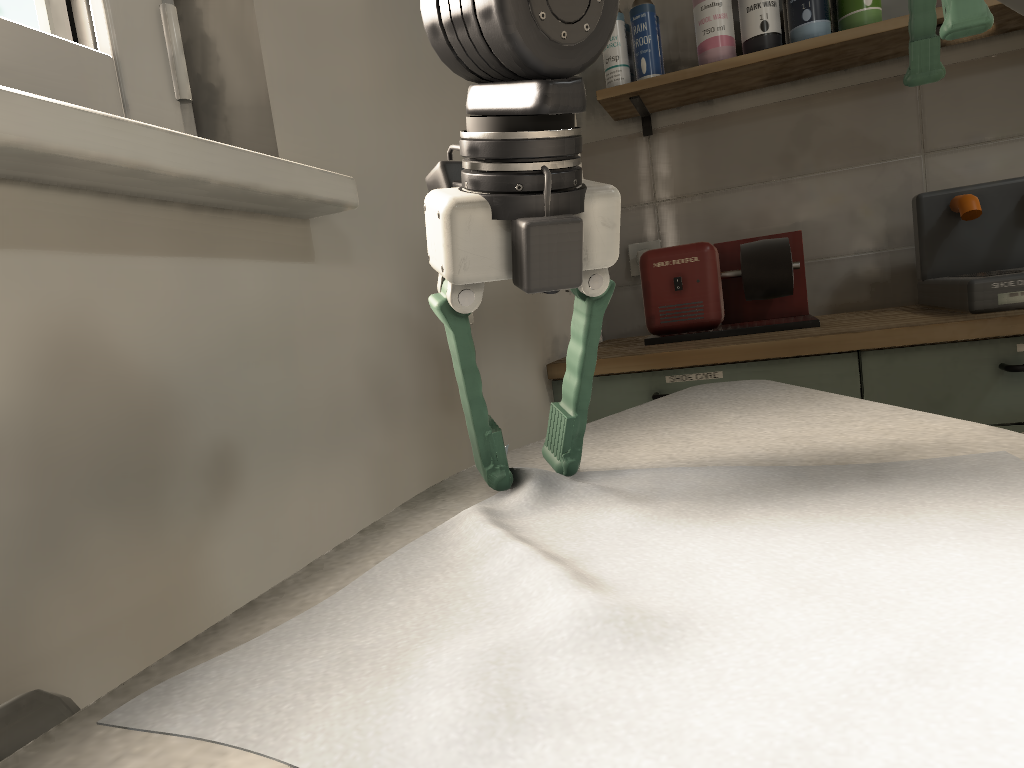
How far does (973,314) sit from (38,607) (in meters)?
1.318

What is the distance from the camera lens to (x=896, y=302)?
1592 millimetres

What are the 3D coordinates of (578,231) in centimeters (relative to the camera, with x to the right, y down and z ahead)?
(3.3, -7.5, 33.1)

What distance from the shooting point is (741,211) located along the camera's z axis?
1.675 meters

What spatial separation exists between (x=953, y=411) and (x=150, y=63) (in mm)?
1188

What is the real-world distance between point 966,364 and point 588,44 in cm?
103.6

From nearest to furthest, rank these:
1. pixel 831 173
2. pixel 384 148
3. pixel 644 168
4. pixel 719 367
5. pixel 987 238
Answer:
1. pixel 384 148
2. pixel 719 367
3. pixel 987 238
4. pixel 831 173
5. pixel 644 168

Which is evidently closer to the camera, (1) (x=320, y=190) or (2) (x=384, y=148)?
(1) (x=320, y=190)

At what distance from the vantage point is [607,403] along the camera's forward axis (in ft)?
4.197

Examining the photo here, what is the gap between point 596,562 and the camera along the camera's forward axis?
278 mm

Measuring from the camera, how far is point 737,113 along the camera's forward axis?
5.402ft

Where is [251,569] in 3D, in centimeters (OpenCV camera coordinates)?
(-20.7, 14.8, 53.6)

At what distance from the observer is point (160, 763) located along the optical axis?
7.14 inches

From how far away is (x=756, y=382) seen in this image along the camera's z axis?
2.341 ft

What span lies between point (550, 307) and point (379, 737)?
124.6cm

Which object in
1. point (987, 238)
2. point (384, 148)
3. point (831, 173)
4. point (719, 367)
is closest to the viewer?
point (384, 148)

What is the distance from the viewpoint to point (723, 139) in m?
1.665

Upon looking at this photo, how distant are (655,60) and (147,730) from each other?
1.605 metres

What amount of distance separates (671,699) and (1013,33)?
1.837 metres

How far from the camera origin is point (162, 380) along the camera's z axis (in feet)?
1.550

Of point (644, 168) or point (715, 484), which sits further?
point (644, 168)

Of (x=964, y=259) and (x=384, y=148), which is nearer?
(x=384, y=148)

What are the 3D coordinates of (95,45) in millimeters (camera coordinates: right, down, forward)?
(-334, -272, 541)
